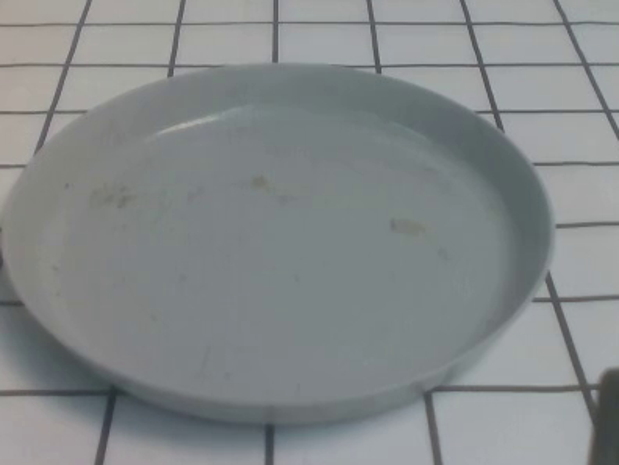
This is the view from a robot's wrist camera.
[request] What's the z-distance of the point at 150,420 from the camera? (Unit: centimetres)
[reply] Roughly 29.0cm from the viewpoint.
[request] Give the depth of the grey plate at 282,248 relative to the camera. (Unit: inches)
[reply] Depth: 13.8in.
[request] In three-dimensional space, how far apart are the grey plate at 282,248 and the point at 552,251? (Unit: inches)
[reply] Roughly 3.8in.
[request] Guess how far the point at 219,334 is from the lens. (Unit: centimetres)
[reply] The camera is 31.6cm from the point at 219,334.
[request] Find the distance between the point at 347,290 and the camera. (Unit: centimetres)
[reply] It's about 33.4cm away.
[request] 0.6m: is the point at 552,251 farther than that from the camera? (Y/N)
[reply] N
